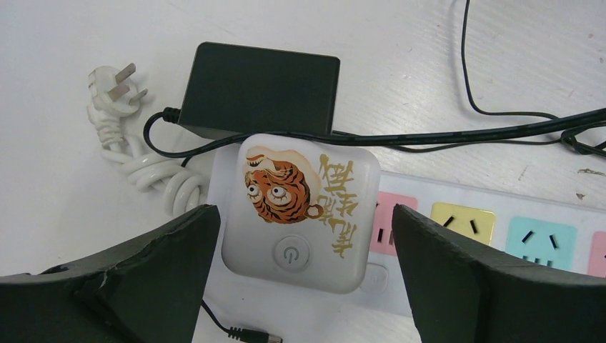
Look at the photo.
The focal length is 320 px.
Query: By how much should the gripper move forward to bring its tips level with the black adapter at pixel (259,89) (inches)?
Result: Roughly 1.7 in.
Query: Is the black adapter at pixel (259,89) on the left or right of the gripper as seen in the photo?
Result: My answer: left.
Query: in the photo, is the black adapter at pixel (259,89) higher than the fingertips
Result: Yes.
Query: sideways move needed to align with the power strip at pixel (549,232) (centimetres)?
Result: Just about 14.0 cm to the right.
